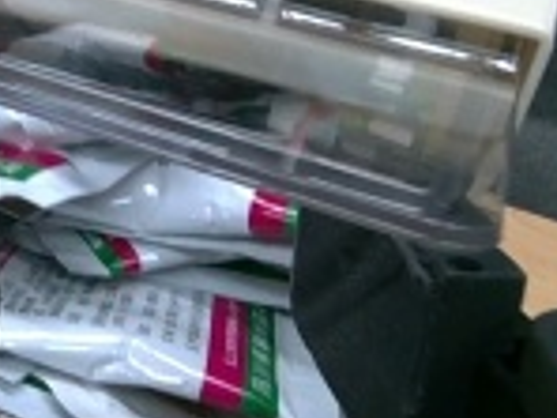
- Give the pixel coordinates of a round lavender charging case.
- no round lavender charging case in view
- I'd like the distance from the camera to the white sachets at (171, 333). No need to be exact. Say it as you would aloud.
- one hundred fifty-one millimetres
